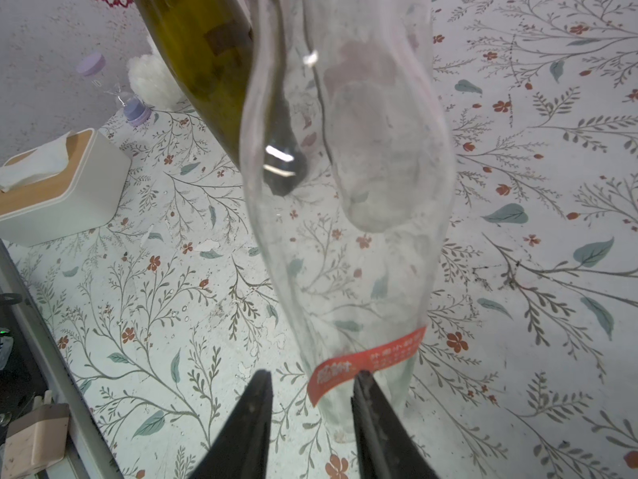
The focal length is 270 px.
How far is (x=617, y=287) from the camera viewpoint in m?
0.202

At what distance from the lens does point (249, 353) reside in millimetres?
249

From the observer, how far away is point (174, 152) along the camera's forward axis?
412 mm

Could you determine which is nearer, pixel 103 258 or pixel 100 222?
pixel 103 258

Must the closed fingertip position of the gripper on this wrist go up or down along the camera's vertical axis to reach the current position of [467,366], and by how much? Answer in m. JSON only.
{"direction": "down", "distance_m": 0.039}

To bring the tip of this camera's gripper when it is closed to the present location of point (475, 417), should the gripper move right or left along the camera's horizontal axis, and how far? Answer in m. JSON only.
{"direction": "right", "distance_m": 0.110}

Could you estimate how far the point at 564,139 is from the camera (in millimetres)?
260

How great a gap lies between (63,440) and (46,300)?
0.595 ft

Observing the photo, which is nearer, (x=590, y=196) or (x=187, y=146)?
(x=590, y=196)

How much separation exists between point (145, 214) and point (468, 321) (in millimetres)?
404

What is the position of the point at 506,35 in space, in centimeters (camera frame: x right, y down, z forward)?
(23.4, -23.8, 33.6)

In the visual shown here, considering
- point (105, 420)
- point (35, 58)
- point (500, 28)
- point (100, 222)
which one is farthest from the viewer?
point (35, 58)

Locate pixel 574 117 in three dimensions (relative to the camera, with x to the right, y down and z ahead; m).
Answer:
(0.250, -0.112, 0.267)

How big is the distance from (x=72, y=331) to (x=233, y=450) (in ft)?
1.238

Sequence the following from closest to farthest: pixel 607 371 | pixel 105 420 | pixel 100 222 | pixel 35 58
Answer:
pixel 607 371 → pixel 105 420 → pixel 100 222 → pixel 35 58

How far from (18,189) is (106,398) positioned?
0.307m

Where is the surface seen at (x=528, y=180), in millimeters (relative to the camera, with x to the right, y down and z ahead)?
(194, -51, 253)

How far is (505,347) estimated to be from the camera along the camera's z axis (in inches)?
8.02

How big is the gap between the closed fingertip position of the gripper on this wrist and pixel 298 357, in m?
0.150

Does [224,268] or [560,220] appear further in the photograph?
[224,268]

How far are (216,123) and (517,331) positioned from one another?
0.966 ft

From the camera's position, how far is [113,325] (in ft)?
0.992

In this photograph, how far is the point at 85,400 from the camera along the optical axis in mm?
272

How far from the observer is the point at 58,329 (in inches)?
12.58

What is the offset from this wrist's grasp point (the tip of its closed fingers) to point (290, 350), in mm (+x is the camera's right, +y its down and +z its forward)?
(-24, 44, 145)

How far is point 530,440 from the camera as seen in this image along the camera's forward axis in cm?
18.0

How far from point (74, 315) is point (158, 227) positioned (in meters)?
0.138
